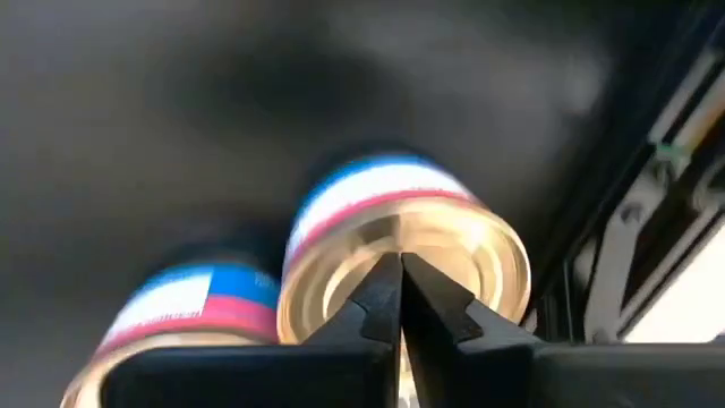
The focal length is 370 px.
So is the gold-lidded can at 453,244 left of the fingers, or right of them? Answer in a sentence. I'd say right.
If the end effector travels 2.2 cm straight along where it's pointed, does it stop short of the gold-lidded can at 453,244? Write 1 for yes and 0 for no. 0
